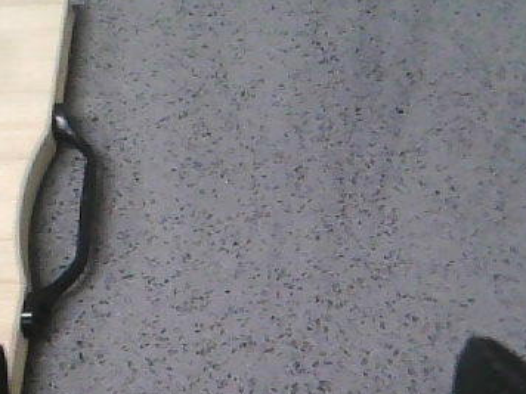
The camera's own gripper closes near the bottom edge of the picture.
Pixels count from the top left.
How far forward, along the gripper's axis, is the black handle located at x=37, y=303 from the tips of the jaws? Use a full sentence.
To be level with the black handle located at x=37, y=303, the gripper must still advance 14.8 centimeters.

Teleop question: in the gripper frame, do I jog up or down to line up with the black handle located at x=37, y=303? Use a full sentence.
In gripper coordinates, pointing straight at the black handle located at x=37, y=303 requires the gripper to move down.

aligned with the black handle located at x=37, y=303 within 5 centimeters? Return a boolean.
False

